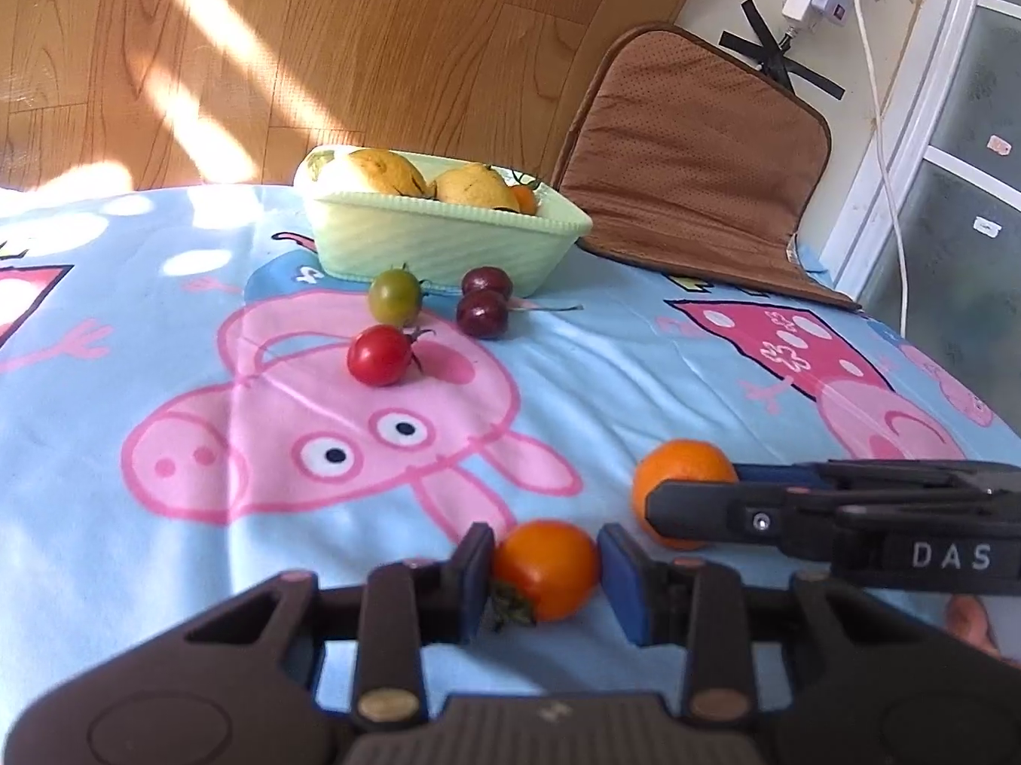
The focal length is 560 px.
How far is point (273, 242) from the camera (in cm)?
30.6
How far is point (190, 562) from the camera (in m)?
0.128
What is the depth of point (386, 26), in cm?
37.7
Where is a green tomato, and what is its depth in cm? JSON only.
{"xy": [396, 296], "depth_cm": 25.2}
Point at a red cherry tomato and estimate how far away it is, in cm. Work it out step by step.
Position in the image: (380, 354)
Opposite edges: (365, 384), (394, 327)
Span in pixels = √((394 - 365)² + (384 - 327)²) = 64 px
Real span ≈ 2.6 cm
Distance = focal length × real span / span in pixels = 560 × 2.6 / 64 = 22.8 cm
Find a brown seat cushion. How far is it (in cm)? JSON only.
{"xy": [693, 163], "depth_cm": 57.5}
